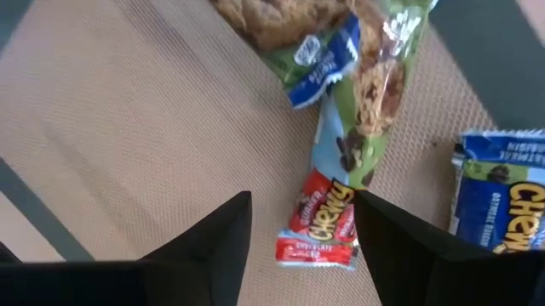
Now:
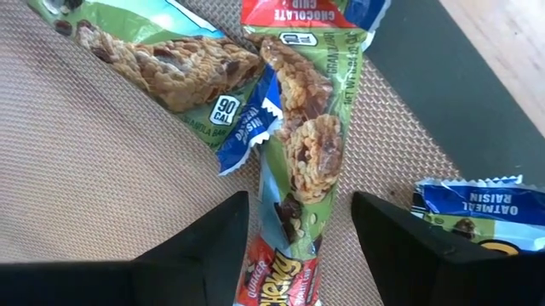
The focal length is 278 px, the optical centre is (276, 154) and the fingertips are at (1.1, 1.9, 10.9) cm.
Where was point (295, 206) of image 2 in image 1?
[357, 139]
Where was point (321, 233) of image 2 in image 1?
[373, 168]
